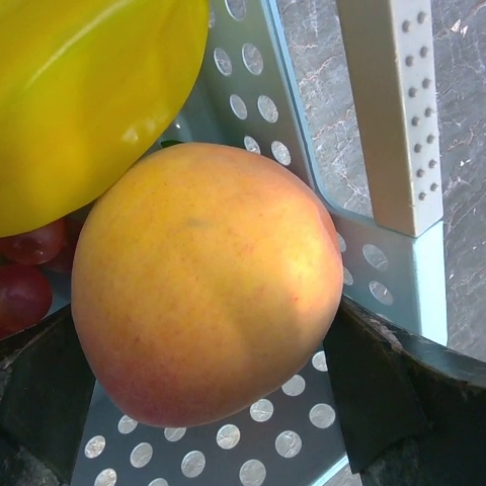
Q1. Does the yellow fruit at (207, 280) measure wider than 10cm across?
[A] No [B] Yes
A1. [A] No

